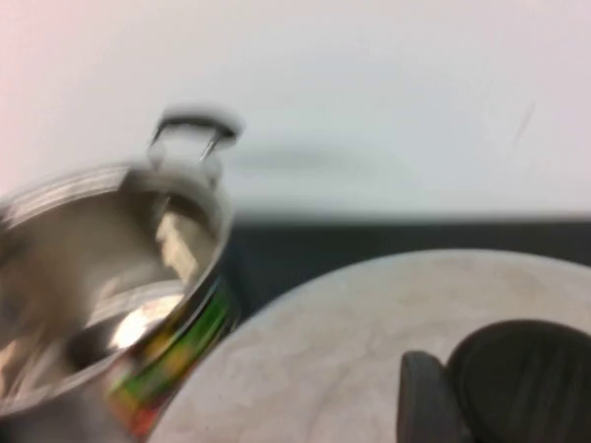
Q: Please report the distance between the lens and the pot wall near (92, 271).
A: Roughly 47.8 cm
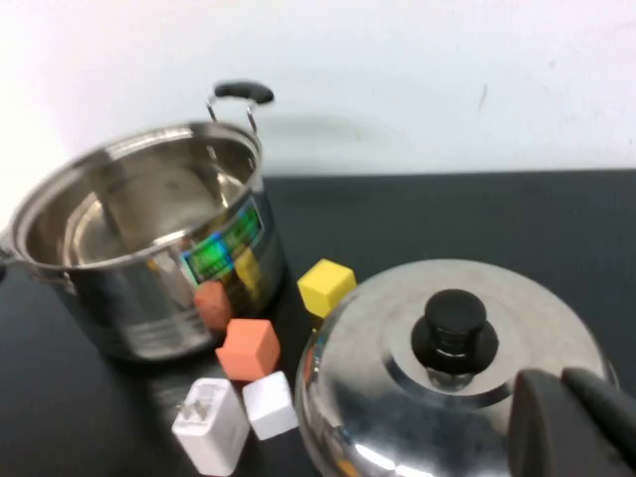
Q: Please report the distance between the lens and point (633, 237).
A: Roughly 52.3 cm
